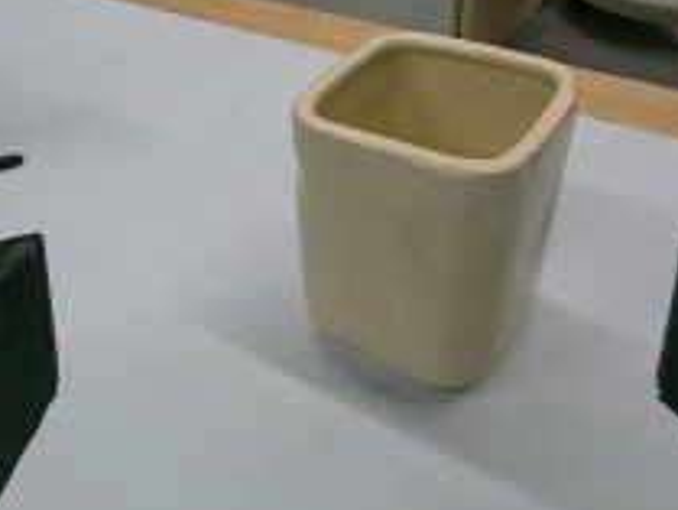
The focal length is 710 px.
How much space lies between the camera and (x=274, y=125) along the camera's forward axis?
0.43m

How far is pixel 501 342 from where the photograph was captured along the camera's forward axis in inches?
10.63

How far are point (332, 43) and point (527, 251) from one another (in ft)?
1.12

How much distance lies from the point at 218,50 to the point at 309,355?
296 millimetres

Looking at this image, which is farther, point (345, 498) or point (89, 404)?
point (89, 404)

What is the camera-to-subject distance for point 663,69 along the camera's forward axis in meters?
1.70

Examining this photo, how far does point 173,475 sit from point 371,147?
0.14m

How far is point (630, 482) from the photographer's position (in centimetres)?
25.1

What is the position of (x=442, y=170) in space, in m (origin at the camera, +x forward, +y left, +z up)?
(0.207, -0.030, 0.025)

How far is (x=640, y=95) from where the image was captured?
477 mm

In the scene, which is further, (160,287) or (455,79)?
(160,287)

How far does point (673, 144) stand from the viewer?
0.40m

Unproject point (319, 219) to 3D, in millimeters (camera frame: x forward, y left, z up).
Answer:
(247, 7, 13)

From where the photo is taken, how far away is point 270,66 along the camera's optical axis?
0.49 m

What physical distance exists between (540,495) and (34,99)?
397 millimetres

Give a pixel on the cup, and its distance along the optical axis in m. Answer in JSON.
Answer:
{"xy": [436, 203], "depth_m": 0.214}

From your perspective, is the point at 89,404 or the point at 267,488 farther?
the point at 89,404

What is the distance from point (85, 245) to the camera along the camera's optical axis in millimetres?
349
